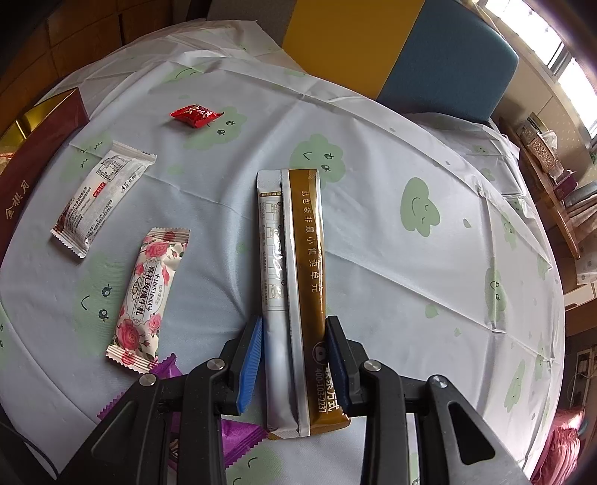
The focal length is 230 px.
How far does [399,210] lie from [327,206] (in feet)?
0.213

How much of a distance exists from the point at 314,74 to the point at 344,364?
83.9 centimetres

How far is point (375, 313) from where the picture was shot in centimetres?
13.5

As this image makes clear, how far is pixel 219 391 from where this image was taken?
66mm

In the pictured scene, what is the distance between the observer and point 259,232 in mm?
139

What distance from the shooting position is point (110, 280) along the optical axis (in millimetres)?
107

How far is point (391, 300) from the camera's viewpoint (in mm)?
140

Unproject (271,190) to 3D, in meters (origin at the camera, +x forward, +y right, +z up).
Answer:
(0.143, -0.014, 0.045)

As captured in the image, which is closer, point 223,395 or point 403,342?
point 223,395

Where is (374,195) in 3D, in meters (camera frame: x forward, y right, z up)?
(0.170, 0.065, 0.052)

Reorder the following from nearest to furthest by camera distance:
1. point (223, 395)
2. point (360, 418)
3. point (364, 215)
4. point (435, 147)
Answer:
point (223, 395)
point (360, 418)
point (364, 215)
point (435, 147)

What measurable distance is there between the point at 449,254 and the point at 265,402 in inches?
7.15

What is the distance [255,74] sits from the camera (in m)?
0.203

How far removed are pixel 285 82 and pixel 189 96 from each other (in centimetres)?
11.1

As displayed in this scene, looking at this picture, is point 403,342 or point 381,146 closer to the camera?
point 403,342

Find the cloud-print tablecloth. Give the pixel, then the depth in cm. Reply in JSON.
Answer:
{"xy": [410, 261], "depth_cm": 15.4}

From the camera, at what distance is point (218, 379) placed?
0.070 metres

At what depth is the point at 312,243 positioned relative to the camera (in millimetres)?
128
